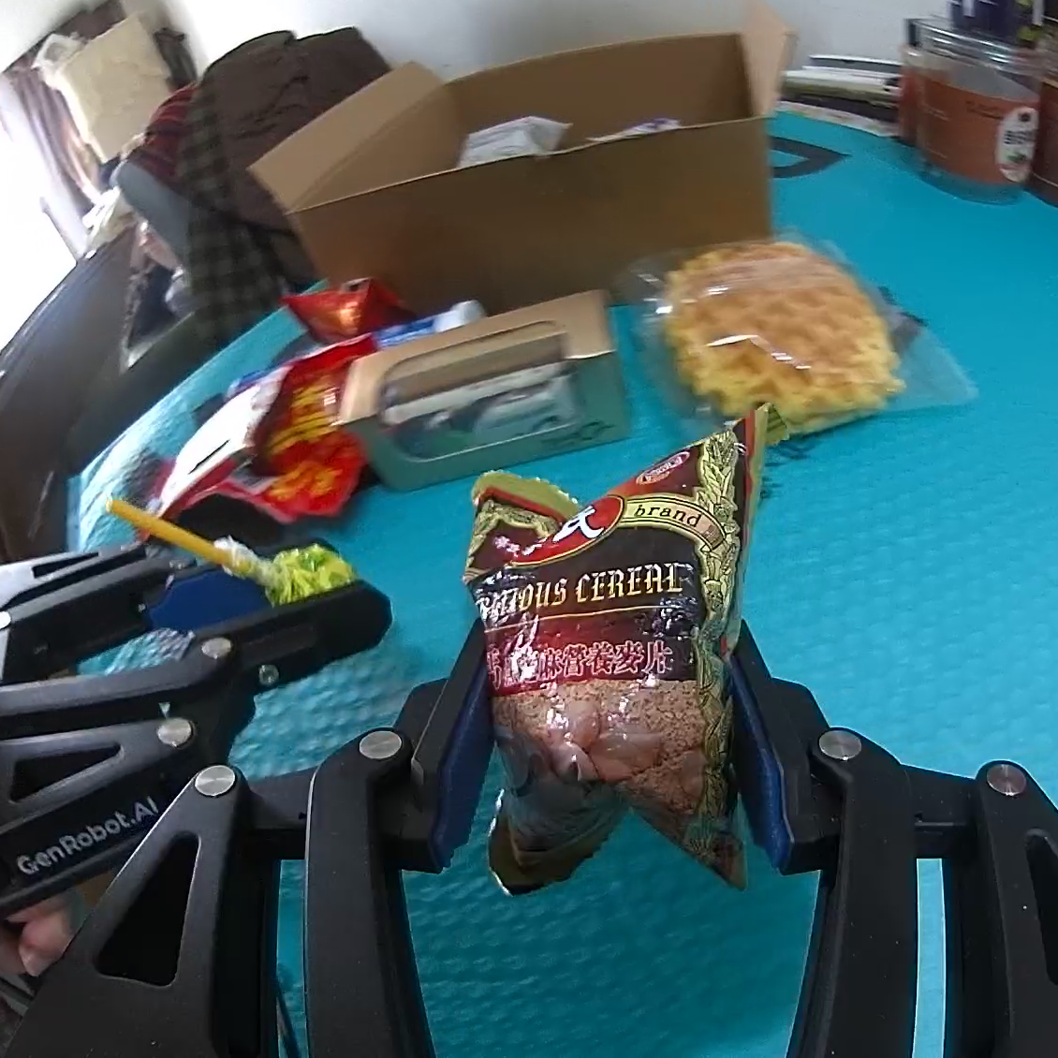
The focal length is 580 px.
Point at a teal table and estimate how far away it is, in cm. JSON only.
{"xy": [1045, 553], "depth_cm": 14.8}
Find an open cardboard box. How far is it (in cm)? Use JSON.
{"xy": [549, 198], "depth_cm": 21.6}
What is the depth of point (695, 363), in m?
0.196
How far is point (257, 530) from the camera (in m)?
0.224
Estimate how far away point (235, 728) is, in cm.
8.8
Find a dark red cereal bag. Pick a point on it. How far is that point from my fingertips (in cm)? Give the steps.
Where the fingertips would meet: at (617, 638), depth ≈ 12.9 cm
Dark red cereal bag: at (614, 628), depth ≈ 8.8 cm
Ahead = object depth − fingertip depth = 8.8 − 12.9 = -4.1 cm
Right of the fingertips ≈ -0.1 cm
Down from the fingertips ≈ -1.3 cm
Distance = √(ahead² + right² + down²) = √((-4.1)² + (-0.1)² + (-1.3)²) = 4.3 cm
